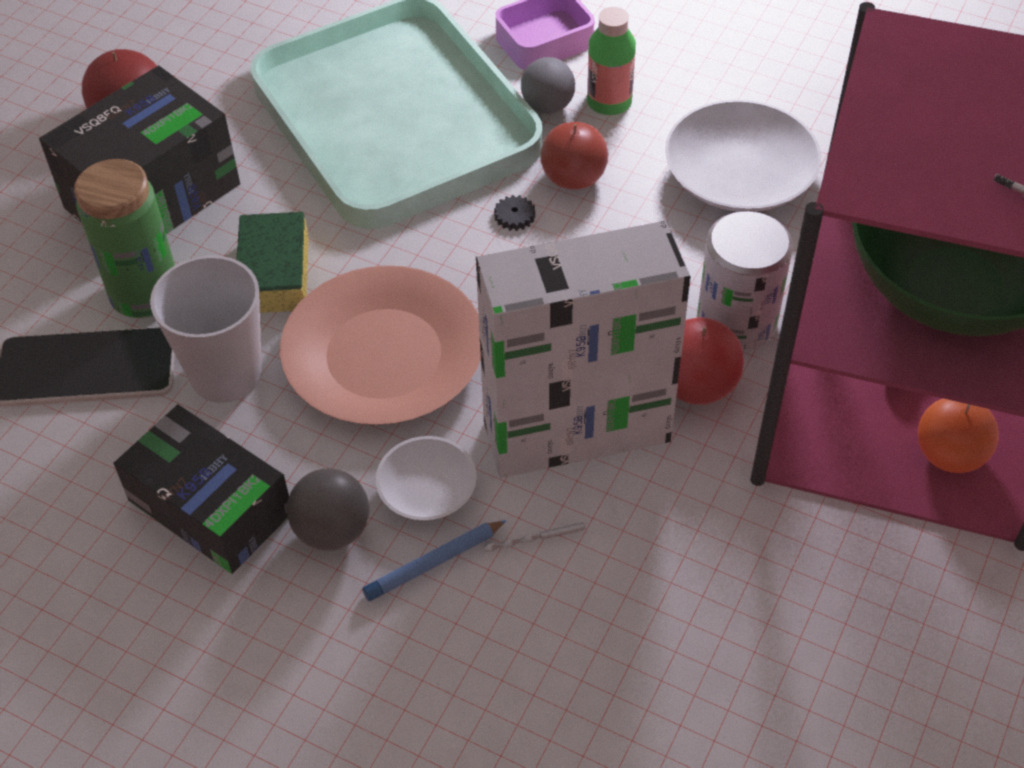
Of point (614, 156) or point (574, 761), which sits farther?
point (614, 156)

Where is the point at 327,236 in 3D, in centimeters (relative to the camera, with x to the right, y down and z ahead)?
(-17.9, -14.3, 143.8)

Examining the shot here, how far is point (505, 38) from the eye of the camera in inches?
62.36

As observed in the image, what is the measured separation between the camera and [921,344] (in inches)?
44.63

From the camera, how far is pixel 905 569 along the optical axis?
1205 millimetres

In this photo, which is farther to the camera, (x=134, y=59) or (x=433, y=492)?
(x=134, y=59)

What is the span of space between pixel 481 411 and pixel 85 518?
1.141 feet

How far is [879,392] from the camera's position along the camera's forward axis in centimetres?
130.8

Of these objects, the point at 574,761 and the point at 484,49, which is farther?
the point at 484,49

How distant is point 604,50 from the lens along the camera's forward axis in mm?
1475

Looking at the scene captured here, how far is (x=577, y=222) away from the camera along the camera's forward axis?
4.740ft

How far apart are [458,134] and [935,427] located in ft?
1.895

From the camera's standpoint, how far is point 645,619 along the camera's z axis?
1.181 m

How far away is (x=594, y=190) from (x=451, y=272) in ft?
0.575

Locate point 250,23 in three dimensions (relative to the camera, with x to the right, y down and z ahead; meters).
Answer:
(-0.287, -0.396, 1.634)

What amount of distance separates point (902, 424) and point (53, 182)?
856 millimetres

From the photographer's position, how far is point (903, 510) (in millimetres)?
1233
